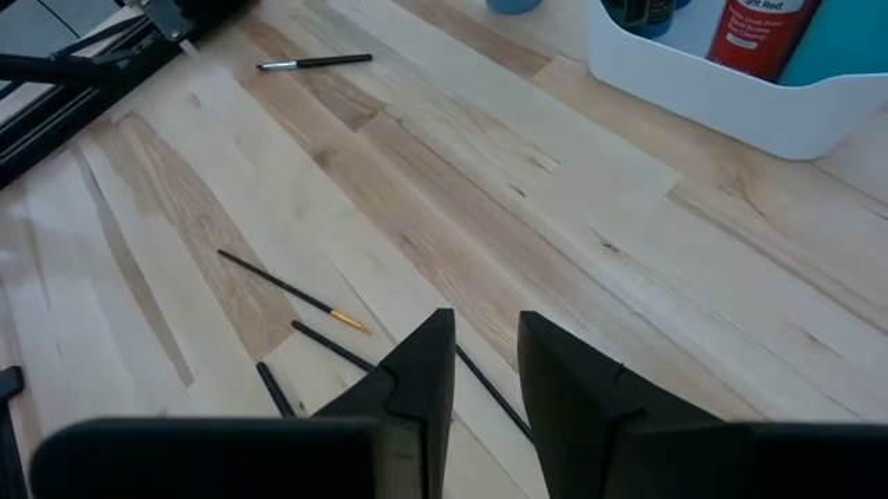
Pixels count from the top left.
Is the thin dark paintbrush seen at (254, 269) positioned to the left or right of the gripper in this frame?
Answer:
Left!
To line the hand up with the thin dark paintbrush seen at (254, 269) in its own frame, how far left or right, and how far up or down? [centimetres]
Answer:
You'd move 16.5 cm to the left and 8.6 cm down.
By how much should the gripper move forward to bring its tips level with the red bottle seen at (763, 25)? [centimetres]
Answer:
Around 19.8 cm forward.
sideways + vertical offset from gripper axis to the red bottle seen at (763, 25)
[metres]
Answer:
The in-plane displacement from the gripper axis to the red bottle seen at (763, 25) amounts to 0.176 m to the right and 0.088 m up.
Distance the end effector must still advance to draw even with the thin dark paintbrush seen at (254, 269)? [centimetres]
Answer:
Around 24.0 cm forward.
